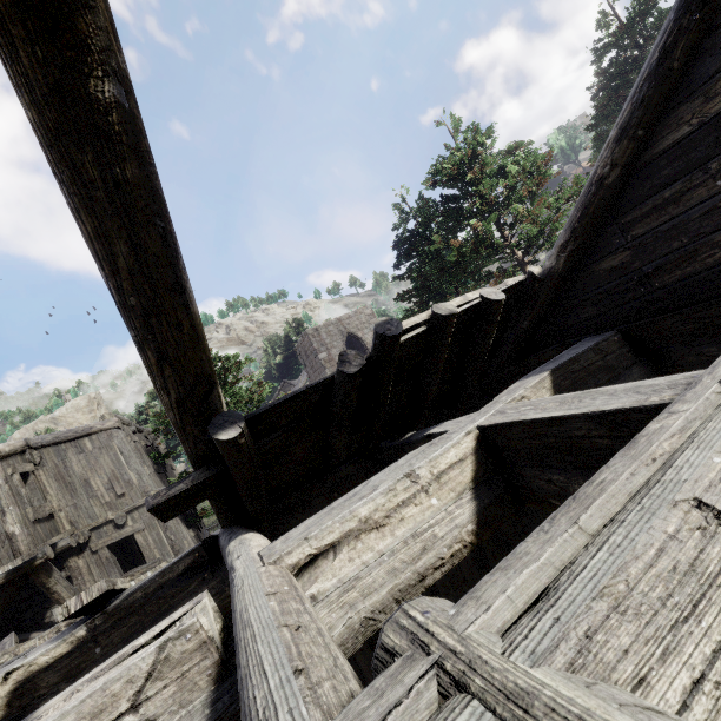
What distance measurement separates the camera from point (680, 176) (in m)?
3.63

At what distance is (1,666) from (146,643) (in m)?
3.24

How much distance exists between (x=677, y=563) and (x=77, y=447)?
556 inches

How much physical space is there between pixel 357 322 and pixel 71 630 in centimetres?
2654

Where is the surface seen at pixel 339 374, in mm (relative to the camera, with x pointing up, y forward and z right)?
(-125, 3519, -194)

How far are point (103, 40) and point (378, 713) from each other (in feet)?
8.36

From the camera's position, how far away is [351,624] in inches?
98.2

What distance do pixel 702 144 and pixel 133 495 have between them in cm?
1413

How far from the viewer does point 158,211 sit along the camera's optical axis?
205cm

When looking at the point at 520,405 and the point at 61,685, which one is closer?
the point at 520,405

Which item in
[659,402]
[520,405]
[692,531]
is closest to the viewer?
[692,531]

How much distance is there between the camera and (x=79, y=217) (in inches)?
74.2

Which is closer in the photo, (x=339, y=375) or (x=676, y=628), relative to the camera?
(x=676, y=628)

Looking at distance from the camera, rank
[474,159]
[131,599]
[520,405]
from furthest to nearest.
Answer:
1. [474,159]
2. [131,599]
3. [520,405]

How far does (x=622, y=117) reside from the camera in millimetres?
3753

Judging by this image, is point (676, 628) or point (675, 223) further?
point (675, 223)

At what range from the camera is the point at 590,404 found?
2374mm

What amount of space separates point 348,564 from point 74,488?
12.0m

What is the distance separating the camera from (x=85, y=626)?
390 centimetres

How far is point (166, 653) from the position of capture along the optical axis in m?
2.16

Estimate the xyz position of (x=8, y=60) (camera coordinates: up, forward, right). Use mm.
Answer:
(1186, 1458, -1391)

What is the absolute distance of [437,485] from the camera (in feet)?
9.85

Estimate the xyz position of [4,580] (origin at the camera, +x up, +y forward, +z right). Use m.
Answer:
(-4.76, 8.14, -7.74)
